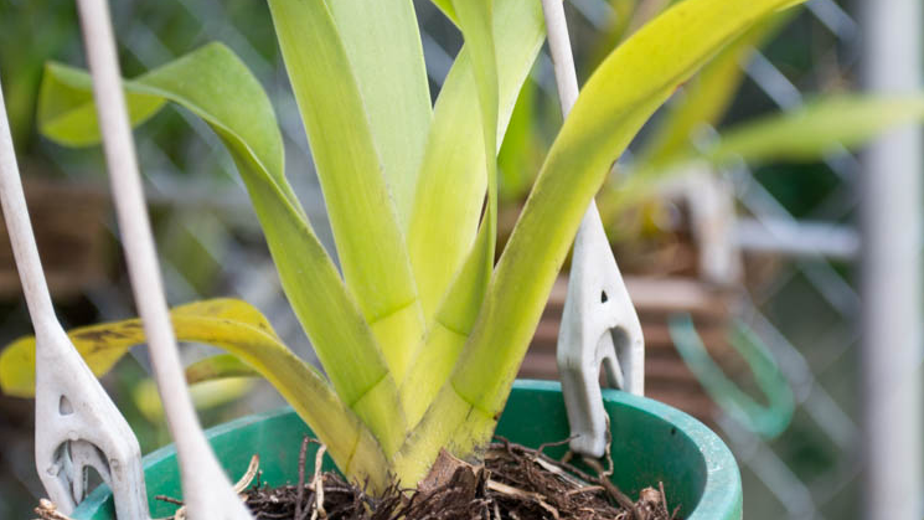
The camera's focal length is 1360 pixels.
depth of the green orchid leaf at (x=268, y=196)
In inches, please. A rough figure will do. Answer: About 13in
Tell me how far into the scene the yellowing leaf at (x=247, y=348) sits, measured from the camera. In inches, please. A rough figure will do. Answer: About 13in
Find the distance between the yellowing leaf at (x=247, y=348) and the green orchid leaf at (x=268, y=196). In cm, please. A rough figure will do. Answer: About 4cm
